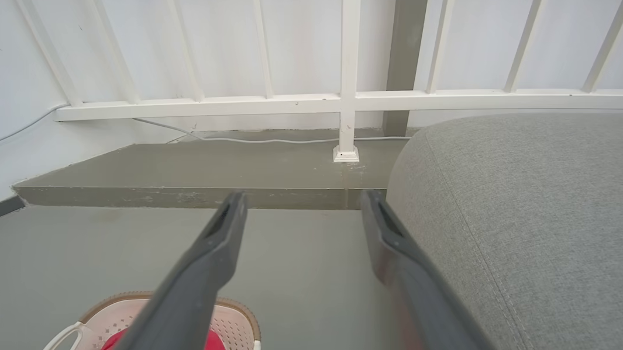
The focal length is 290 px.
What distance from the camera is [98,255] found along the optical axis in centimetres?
67.4

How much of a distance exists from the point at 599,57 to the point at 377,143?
0.541 m

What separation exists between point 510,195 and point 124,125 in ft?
3.497

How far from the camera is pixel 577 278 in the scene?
0.713ft

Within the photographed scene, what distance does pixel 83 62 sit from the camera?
0.783 m

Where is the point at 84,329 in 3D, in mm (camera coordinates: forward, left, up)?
(392, 335, -229)

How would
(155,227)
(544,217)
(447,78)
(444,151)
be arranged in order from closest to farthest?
(544,217) < (444,151) < (155,227) < (447,78)

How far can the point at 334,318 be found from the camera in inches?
21.04

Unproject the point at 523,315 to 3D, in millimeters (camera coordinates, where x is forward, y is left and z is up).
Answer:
(214, -156, -103)

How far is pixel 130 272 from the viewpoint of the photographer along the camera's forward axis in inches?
24.77

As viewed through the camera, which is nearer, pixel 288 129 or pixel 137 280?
pixel 137 280

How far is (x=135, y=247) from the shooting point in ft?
2.259

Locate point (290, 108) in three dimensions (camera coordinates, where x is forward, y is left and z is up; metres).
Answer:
(0.746, 0.054, 0.174)

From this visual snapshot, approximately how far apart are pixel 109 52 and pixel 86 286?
22.84 inches

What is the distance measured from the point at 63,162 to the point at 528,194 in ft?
3.816

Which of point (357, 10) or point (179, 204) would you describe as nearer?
point (357, 10)

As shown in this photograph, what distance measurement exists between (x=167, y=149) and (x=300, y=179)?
1.614 feet

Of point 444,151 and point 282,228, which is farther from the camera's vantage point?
point 282,228

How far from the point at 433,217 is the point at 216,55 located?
2.815 ft

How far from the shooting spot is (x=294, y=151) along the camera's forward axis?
34.79 inches

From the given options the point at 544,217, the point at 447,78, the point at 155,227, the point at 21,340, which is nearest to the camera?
the point at 544,217

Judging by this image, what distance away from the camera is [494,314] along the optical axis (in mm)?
228

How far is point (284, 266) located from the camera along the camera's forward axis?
2.079ft
